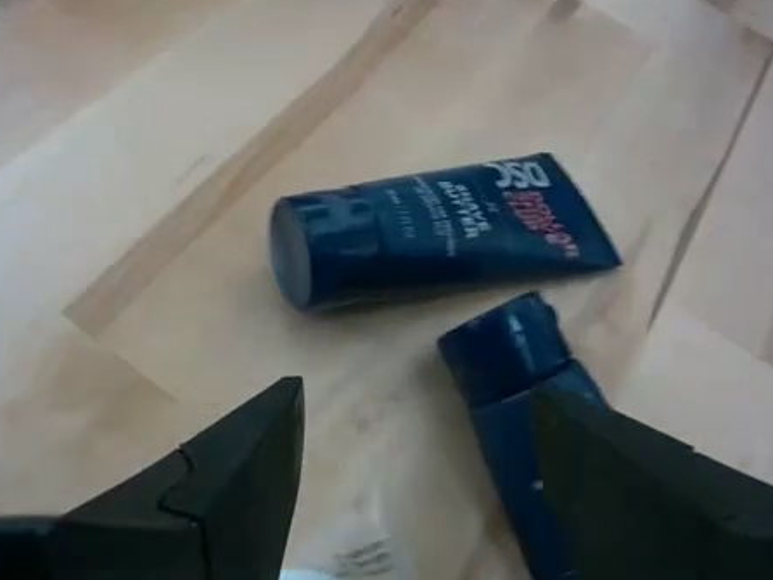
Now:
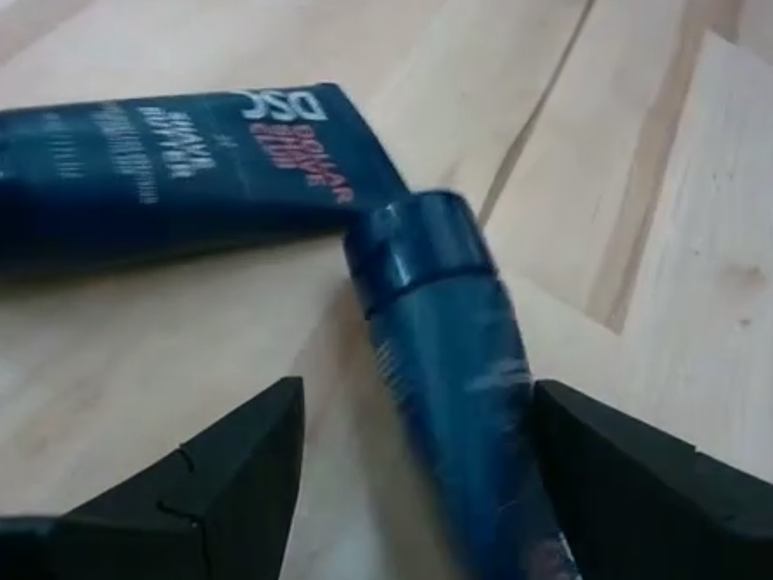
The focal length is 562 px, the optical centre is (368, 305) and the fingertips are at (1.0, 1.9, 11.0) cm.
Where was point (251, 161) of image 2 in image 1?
[511, 224]
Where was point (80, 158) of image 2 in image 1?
[412, 223]
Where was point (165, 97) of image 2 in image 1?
[446, 170]
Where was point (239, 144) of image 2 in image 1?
[500, 209]
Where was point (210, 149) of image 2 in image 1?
[485, 215]
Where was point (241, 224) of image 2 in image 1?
[502, 271]
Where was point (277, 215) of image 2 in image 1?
[529, 267]
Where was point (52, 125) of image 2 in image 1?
[394, 198]
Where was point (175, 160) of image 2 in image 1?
[468, 224]
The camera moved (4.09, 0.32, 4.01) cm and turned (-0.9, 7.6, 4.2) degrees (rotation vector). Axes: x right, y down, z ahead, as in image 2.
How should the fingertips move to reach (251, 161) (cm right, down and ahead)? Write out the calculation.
Match in image 1: (511, 224)
Lens distortion: small
Without the rotation = (511, 224) rotated by (0.9, -7.6, -4.2) degrees = (428, 210)
Parallax in x = 428 − 251 = 177 px
Pixels from centre = 428 − 368 = 60 px
Depth = (focal length × move right − pixels from centre × move ahead) ÷ parallax = (562 × 4.09 − 60 × 4.01) ÷ 177 = (2298.58 − 240.6) ÷ 177 = 2057.98 ÷ 177 = 11.6 cm
Right of the camera = (x − centre x) × depth ÷ focal length = (251 − 368) × 11.6 ÷ 562 = -2.4 cm
Down from the camera = (y − centre y) × depth ÷ focal length = (161 − 305) × 11.6 ÷ 562 = -3.0 cm
From the fingertips = (right, down, depth) − fingertips = (-2.4, -3.0, 11.6) − (1.0, 1.9, 11.0) = (-3.4, -4.9, 0.6) cm
If I closed now, would that point be between the fingertips? no
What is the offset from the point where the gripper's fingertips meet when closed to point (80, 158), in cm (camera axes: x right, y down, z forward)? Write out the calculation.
Match in image 1: (412, 223)
Lens distortion: small
Without the rotation = (412, 223) rotated by (0.9, -7.6, -4.2) degrees = (331, 214)
Parallax in x = 331 − 80 = 251 px
Pixels from centre = 331 − 368 = -37 px
Depth = (focal length × move right − pixels from centre × move ahead) ÷ parallax = (562 × 4.09 − (-37) × 4.01) ÷ 251 = (2298.58 − (-148.37)) ÷ 251 = 2446.95 ÷ 251 = 9.7 cm
Right of the camera = (x − centre x) × depth ÷ focal length = (80 − 368) × 9.7 ÷ 562 = -5.0 cm
Down from the camera = (y − centre y) × depth ÷ focal length = (158 − 305) × 9.7 ÷ 562 = -2.5 cm
From the fingertips = (right, down, depth) − fingertips = (-5.0, -2.5, 9.7) − (1.0, 1.9, 11.0) = (-6.0, -4.4, -1.3) cm
If I closed now, would that point be between the fingertips? no
